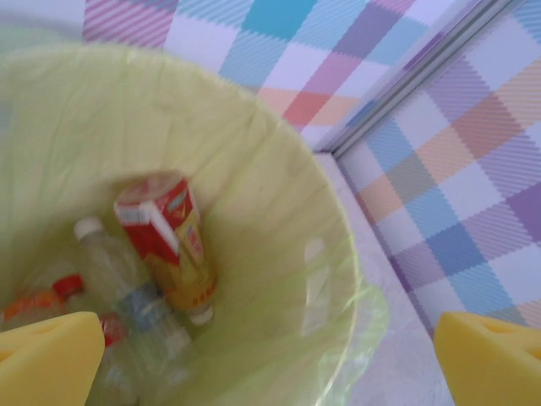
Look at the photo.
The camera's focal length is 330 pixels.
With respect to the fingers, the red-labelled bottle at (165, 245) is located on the left.
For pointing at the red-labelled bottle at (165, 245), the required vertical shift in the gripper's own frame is down.
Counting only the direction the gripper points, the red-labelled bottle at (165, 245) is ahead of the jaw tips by 0.20 m.
